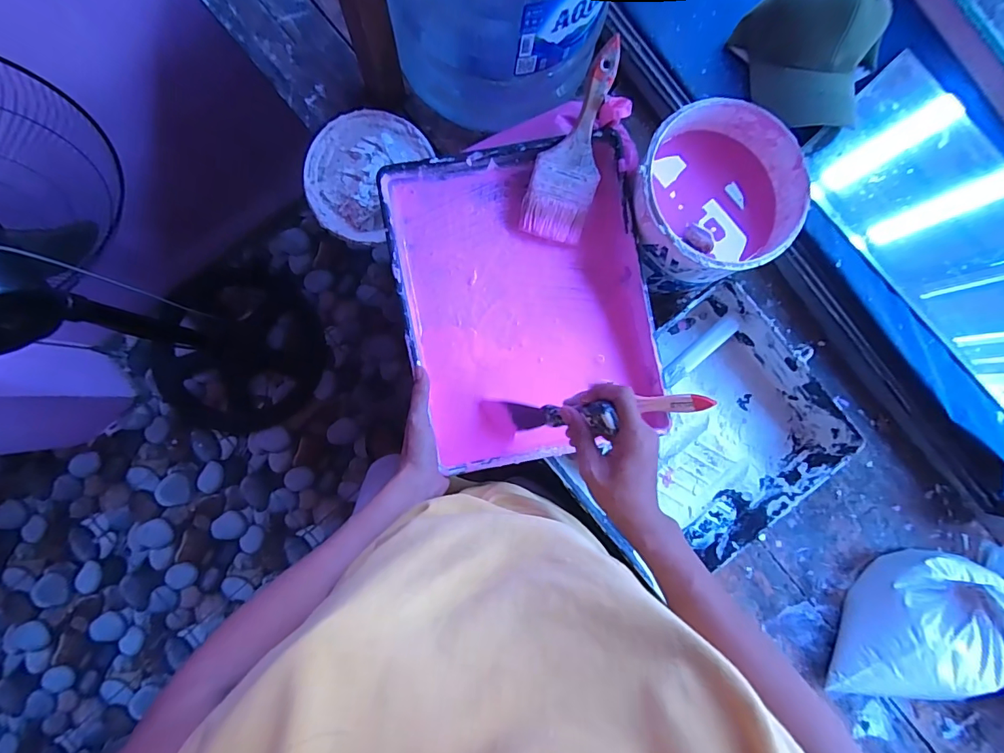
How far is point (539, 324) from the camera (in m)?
0.506
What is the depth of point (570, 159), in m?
0.498
